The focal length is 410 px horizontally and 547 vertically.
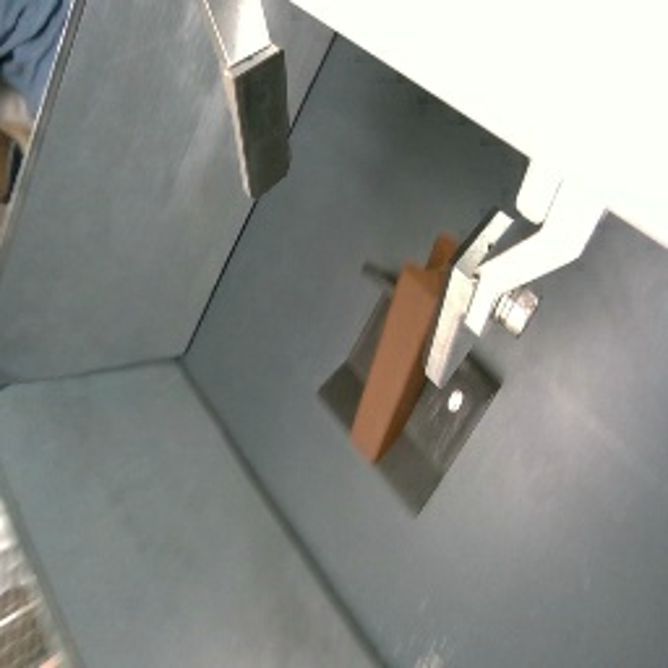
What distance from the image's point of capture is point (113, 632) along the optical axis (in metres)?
0.378

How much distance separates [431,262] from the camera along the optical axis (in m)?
0.274

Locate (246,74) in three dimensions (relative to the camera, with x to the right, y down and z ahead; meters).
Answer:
(-0.027, -0.065, 0.135)

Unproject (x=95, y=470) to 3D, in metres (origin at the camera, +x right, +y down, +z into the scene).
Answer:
(-0.253, 0.112, 0.442)

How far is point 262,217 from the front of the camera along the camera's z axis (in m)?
0.454

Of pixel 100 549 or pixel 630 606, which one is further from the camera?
pixel 100 549

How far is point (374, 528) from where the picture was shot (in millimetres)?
391

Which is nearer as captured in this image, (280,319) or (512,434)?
(512,434)

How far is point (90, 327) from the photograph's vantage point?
47.3cm

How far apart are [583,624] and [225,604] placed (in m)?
0.309

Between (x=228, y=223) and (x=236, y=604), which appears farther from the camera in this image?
(x=228, y=223)

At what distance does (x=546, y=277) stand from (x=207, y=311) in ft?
1.184

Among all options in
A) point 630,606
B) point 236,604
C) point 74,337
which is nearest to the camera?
point 630,606

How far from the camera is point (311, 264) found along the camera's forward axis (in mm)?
425

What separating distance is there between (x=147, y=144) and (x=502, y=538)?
43.8 cm

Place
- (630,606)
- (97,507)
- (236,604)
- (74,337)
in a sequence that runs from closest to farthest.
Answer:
1. (630,606)
2. (236,604)
3. (97,507)
4. (74,337)

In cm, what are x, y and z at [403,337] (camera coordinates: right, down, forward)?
(5.0, 0.2, 26.5)

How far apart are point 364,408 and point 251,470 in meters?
0.193

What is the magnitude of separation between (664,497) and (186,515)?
0.417 m

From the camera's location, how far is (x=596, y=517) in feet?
1.013

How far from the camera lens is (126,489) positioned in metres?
0.435

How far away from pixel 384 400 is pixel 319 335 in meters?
0.135

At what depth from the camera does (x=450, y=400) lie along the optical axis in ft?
1.143
